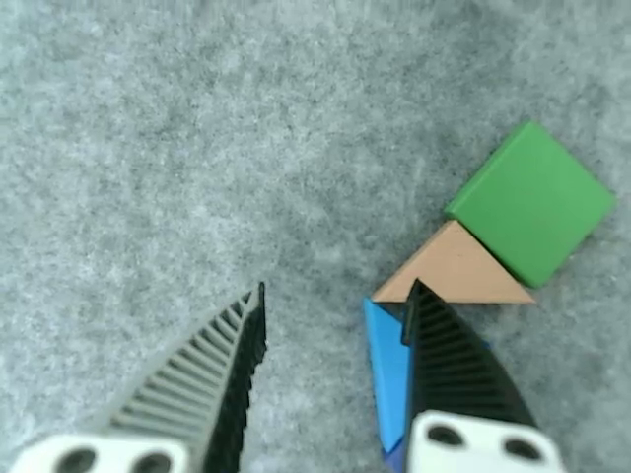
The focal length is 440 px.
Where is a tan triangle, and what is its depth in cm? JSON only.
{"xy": [455, 275], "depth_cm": 13.0}
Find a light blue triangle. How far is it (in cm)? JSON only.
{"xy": [386, 378], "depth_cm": 13.4}
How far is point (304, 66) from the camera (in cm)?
13.6
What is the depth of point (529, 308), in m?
0.139
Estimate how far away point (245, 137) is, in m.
0.137
